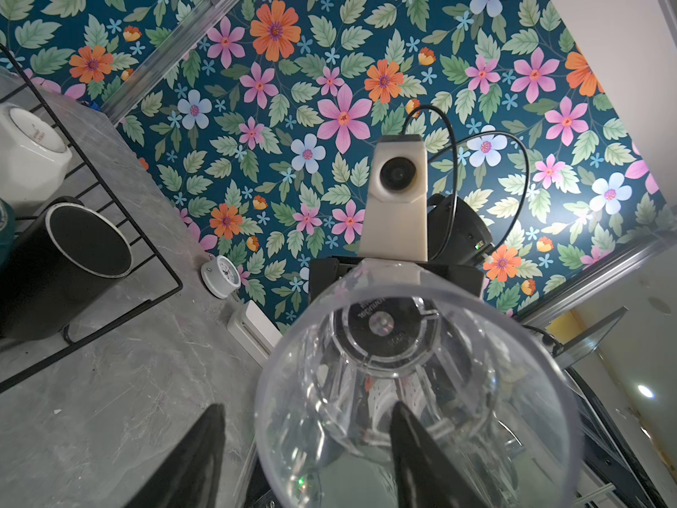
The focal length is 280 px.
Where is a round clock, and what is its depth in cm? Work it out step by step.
Location: (220, 274)
Opposite edges: (209, 261), (231, 291)
Size in the image = sqrt((231 - 209)**2 + (291 - 261)**2) = 37 px
Actual size ~ 7.9 cm
Distance = focal length * actual size / size in the image = 280 * 7.9 / 37 = 59.8 cm
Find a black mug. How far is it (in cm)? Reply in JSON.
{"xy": [70, 255], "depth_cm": 23.4}
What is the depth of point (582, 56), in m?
0.624
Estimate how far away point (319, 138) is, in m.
0.703
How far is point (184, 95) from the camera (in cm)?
71.1
